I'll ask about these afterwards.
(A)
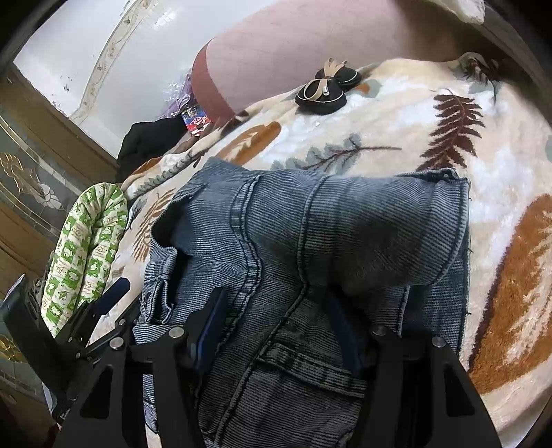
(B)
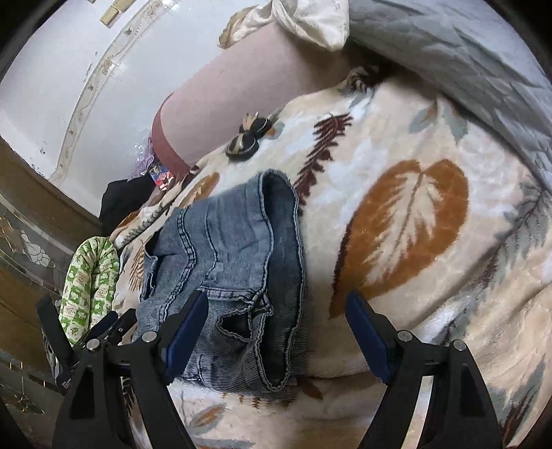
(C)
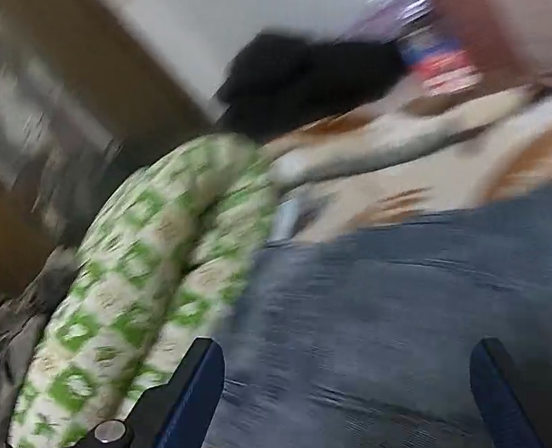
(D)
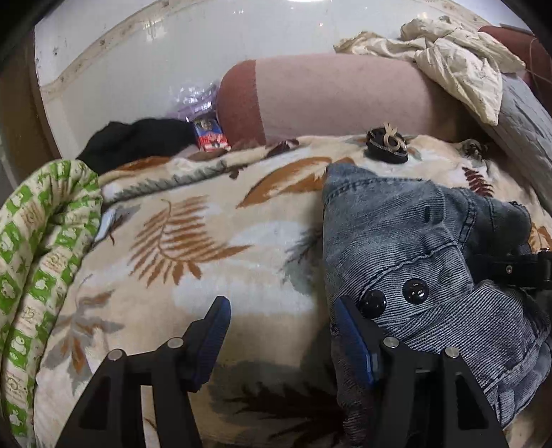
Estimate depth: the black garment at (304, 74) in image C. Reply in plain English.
The z-distance from the camera to the black garment at (304, 74) in image C is 59.4cm.
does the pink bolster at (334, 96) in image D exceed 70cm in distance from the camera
No
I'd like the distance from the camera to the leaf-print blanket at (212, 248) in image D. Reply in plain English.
The camera depth at the leaf-print blanket at (212, 248) in image D is 21.1cm.
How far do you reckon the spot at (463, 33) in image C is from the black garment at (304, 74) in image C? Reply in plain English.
The distance of the spot at (463, 33) in image C from the black garment at (304, 74) in image C is about 23.1cm.
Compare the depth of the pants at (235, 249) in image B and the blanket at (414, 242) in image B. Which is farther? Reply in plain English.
Between the pants at (235, 249) in image B and the blanket at (414, 242) in image B, the greater distance from the camera belongs to the pants.
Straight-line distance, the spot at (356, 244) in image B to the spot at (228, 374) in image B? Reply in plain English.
The spot at (356, 244) in image B and the spot at (228, 374) in image B sit about 14.9cm from each other.
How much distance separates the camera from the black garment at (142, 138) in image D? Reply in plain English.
The distance from the camera to the black garment at (142, 138) in image D comes out to 37.9cm.
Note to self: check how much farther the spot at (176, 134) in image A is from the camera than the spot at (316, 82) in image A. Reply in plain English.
Depth-wise, the spot at (176, 134) in image A exceeds the spot at (316, 82) in image A by 25.9cm.
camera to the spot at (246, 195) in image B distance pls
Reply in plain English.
Seen from the camera, the spot at (246, 195) in image B lies at a depth of 17.5cm.
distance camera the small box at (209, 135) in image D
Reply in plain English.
The estimated depth of the small box at (209, 135) in image D from the camera is 45.0cm.
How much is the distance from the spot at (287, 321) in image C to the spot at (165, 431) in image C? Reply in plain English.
The spot at (165, 431) in image C lies at a distance from the spot at (287, 321) in image C of about 24.9cm.
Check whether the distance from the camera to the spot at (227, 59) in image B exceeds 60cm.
No
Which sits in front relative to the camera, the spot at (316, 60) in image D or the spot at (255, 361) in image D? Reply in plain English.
Comparing the spot at (316, 60) in image D with the spot at (255, 361) in image D, the nearer to the camera is the spot at (255, 361) in image D.
